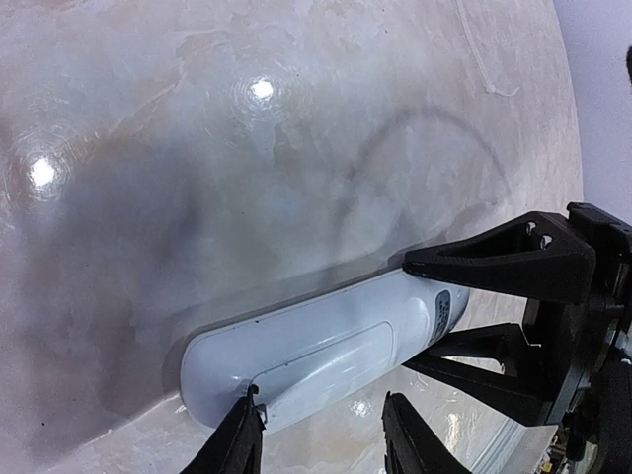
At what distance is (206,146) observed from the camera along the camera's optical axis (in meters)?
0.102

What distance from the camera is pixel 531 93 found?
270mm

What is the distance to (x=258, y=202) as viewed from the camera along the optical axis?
4.52 inches

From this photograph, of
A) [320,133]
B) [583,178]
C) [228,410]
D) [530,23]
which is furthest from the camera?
[583,178]

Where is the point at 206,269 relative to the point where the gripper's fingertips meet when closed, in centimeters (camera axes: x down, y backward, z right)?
(-4.1, -1.2, -3.6)

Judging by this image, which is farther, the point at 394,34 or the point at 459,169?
the point at 459,169

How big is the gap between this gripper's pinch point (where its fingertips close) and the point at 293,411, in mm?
13

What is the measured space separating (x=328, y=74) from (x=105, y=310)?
0.375ft

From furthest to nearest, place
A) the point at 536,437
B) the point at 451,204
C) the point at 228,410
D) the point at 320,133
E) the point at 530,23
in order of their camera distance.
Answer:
the point at 536,437, the point at 530,23, the point at 451,204, the point at 320,133, the point at 228,410

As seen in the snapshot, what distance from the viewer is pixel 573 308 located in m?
0.117

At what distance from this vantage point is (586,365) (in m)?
0.110

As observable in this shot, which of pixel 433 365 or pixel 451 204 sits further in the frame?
pixel 451 204

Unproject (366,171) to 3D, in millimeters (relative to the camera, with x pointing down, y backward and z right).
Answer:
(-28, -144, 21)

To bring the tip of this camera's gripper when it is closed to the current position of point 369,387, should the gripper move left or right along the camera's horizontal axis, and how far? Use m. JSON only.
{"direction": "right", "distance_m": 0.025}

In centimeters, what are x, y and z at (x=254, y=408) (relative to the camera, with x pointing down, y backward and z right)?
(4.8, -8.8, -1.8)

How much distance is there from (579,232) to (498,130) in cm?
12.5

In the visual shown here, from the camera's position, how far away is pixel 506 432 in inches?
13.68

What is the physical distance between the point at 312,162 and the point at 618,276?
0.432 feet

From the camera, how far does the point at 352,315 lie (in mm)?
120

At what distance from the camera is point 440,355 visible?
0.166m

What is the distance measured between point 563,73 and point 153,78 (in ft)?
1.672

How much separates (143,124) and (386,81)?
4.20 inches

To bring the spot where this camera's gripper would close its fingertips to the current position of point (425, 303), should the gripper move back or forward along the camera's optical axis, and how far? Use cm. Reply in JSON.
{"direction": "forward", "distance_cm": 4.5}

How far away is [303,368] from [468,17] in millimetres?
236

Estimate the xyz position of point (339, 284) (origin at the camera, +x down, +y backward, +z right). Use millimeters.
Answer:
(19, -141, 9)

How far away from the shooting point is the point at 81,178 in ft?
0.261

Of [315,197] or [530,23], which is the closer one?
[315,197]
